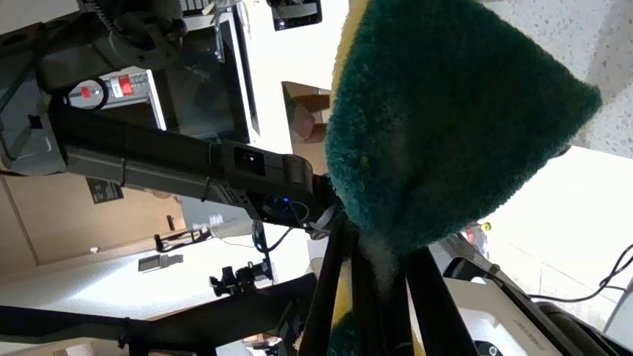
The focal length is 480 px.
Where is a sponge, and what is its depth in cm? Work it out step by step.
Location: (459, 106)
Edge pixels: (350, 219), (499, 19)
Apparent size = √((499 − 350)² + (219 − 19)²) = 249 px
True size ≈ 4.7 cm
Distance = focal length × true size ÷ apparent size = 480 × 4.7 ÷ 249 = 9.1 cm
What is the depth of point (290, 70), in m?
0.99
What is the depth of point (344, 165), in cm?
9.6
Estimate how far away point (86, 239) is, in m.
3.43
